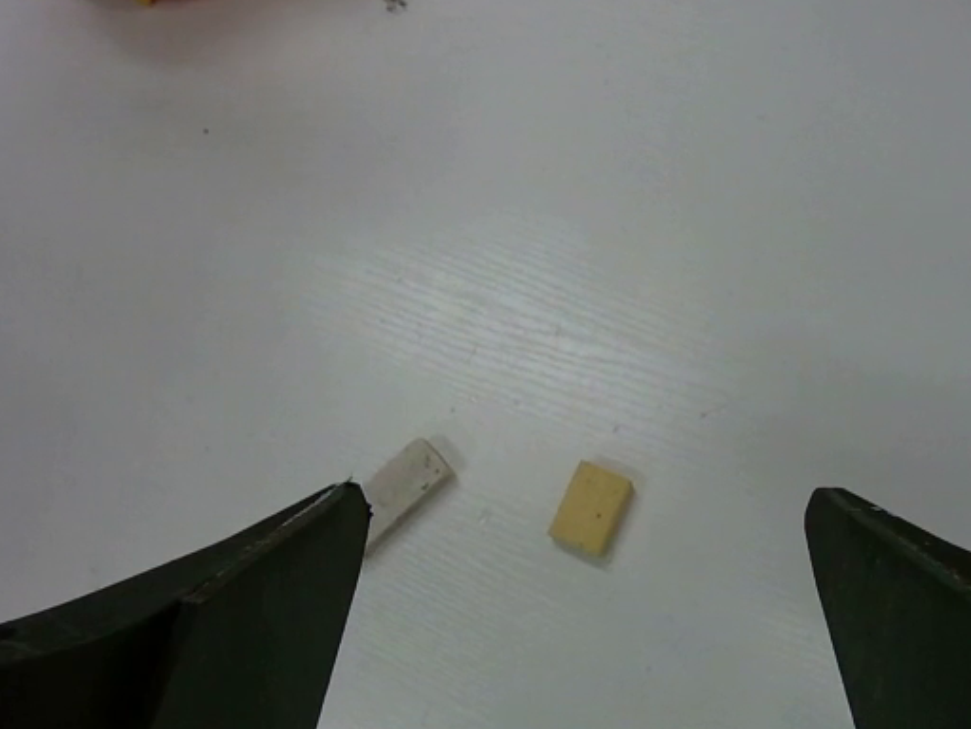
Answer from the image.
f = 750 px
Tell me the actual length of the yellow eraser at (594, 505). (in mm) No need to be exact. 32 mm.
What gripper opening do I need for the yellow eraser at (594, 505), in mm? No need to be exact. 23 mm.
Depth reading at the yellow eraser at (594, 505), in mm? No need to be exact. 286 mm.
